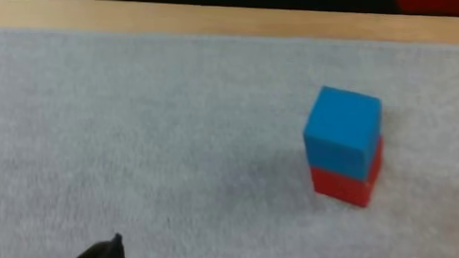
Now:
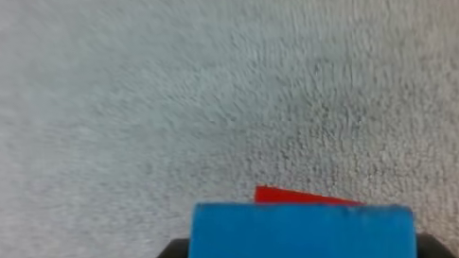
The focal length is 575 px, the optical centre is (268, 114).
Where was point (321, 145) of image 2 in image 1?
hidden
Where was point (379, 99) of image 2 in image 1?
[394, 113]
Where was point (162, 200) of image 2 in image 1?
[276, 140]
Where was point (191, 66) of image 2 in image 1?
[302, 84]
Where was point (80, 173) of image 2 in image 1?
[238, 123]
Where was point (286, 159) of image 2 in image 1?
hidden
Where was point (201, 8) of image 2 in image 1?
[312, 60]
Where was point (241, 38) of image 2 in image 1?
[330, 76]
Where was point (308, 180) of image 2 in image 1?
hidden
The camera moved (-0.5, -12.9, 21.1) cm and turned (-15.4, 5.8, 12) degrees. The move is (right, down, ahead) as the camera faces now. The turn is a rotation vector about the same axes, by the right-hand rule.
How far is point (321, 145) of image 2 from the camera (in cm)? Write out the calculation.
In image 1: hidden, so can't triangulate
Depth by eye ≈ 22.1 cm
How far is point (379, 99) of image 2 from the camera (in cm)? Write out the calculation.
In image 1: (394, 113)
Lens distortion: small
Corrected for the turn = (394, 113) rotated by (15.4, -5.8, -12) degrees = (319, -64)
Shift in y = -64 − 99 = -163 px
Pixels from centre = -64 − 114 = -178 px
Depth = (focal length × move down − pixels from centre × move ahead) / shift = (575 × (-12.9) − (-178) × 21.1) / (-163) = (-7417.5 − (-3755.8)) / (-163) = -3661.7 / (-163) = 22.5 cm
